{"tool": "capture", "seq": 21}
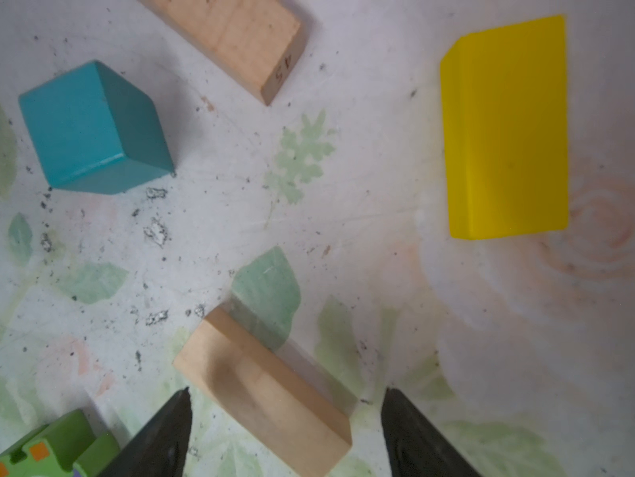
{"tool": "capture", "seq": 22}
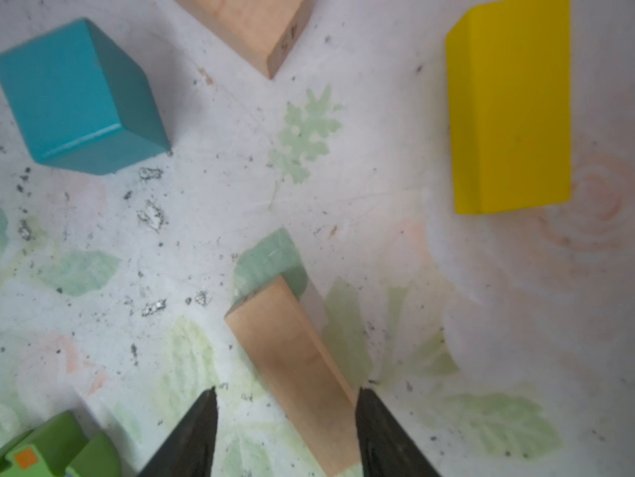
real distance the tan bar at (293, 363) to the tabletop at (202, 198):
7.0 cm.
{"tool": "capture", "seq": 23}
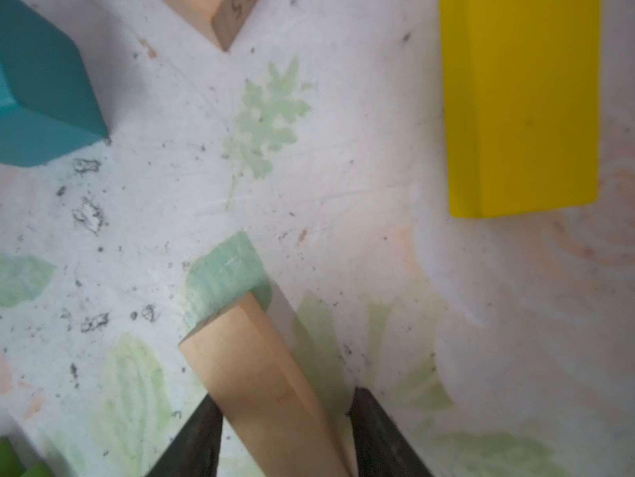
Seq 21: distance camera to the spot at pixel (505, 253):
11.1 cm.
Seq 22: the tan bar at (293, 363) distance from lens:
9.9 cm.
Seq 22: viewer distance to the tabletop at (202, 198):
10.4 cm.
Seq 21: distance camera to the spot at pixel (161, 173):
10.3 cm.
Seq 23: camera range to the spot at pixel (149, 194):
8.5 cm.
